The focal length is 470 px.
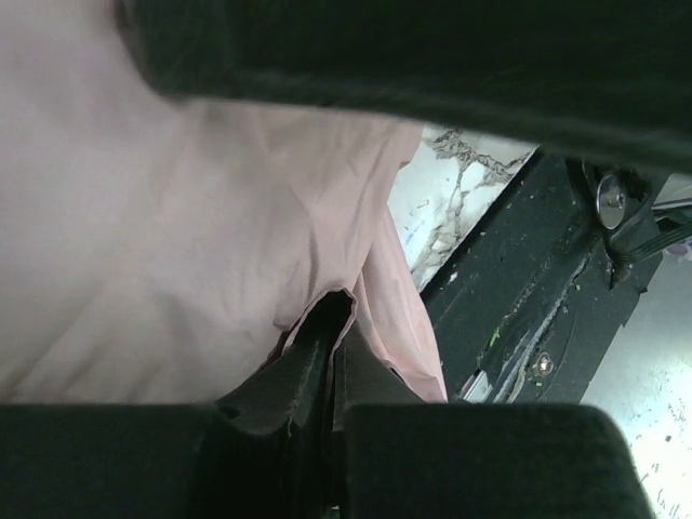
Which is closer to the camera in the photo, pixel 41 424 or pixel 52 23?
pixel 41 424

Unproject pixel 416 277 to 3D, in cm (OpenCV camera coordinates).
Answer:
(2.8, 0.7, 18.2)

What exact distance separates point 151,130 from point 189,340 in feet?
0.192

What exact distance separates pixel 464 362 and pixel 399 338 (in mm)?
58

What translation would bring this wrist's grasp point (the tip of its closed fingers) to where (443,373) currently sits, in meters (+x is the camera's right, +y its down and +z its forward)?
(0.045, 0.028, 0.047)

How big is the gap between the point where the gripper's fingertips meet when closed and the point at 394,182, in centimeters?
5.9

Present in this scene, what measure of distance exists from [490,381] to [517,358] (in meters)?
0.020

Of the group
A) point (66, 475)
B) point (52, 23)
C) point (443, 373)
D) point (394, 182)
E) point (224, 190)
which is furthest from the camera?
point (443, 373)

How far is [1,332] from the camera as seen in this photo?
114mm

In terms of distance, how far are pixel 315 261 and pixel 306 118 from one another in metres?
0.044

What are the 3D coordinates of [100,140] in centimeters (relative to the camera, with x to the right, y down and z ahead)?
(-6.2, -3.0, 12.0)

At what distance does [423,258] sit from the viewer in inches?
7.27

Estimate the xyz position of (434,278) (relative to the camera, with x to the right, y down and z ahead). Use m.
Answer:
(0.036, 0.008, 0.191)

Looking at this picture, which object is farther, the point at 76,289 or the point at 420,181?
the point at 420,181

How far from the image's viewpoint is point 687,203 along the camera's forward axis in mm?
295

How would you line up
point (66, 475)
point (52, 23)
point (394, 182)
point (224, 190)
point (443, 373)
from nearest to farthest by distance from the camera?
point (66, 475)
point (52, 23)
point (224, 190)
point (394, 182)
point (443, 373)

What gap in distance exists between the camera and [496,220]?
8.28 inches

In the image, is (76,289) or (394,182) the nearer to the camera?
(76,289)

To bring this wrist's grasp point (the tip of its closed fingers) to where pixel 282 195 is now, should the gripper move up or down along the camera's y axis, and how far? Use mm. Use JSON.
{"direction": "up", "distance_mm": 40}

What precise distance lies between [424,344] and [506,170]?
95mm

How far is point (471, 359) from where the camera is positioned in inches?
8.05

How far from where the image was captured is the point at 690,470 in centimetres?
34.7

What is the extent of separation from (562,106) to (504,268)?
17.8 cm

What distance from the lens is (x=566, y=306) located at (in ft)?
0.788

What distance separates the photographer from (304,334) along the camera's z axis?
0.403 ft

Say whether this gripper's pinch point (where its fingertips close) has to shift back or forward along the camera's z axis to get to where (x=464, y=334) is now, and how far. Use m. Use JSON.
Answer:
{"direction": "forward", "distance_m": 0.053}

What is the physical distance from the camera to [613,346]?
27.0cm
